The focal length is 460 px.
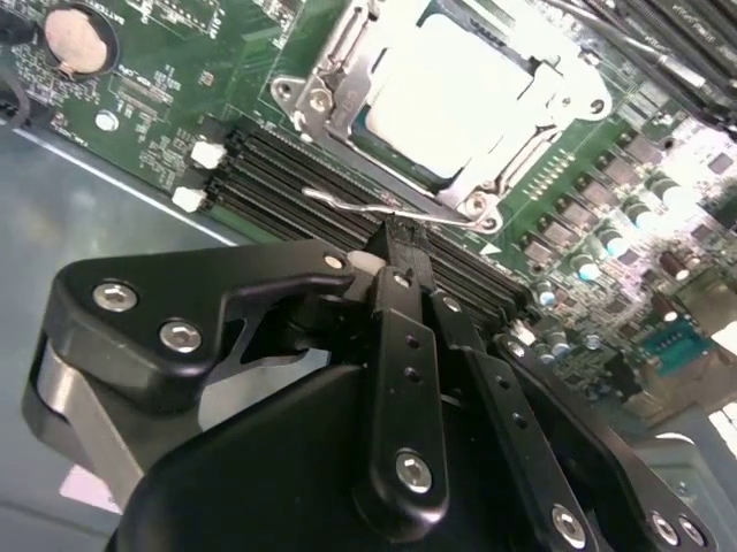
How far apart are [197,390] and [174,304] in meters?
0.015

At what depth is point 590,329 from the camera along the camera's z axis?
0.213 m

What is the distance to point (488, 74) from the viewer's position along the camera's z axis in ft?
0.481

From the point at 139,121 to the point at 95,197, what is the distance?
0.036 m

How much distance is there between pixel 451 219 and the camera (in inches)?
7.23

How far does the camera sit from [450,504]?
0.224 feet

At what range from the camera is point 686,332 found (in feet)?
0.669

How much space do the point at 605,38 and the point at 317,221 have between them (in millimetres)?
118

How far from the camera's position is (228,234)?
191mm

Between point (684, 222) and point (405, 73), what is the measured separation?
0.126 metres

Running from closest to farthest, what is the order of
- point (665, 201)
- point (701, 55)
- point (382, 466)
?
1. point (382, 466)
2. point (701, 55)
3. point (665, 201)

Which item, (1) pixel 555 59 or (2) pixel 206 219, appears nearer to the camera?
(1) pixel 555 59

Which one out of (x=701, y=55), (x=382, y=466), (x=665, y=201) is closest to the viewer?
(x=382, y=466)

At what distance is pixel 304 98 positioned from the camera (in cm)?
15.8

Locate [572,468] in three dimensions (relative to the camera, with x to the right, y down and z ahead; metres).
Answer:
(0.043, 0.041, 0.094)

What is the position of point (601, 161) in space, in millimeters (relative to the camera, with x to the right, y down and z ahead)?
(86, -41, 166)

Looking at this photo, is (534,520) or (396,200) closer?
(534,520)

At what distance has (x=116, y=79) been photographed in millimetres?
162

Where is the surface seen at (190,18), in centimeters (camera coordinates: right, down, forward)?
(-5.8, -8.5, 15.0)

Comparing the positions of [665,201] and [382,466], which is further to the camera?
[665,201]

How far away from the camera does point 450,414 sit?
0.089m

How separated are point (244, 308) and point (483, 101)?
10.9 centimetres

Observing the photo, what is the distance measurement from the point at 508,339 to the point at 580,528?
5.9 centimetres
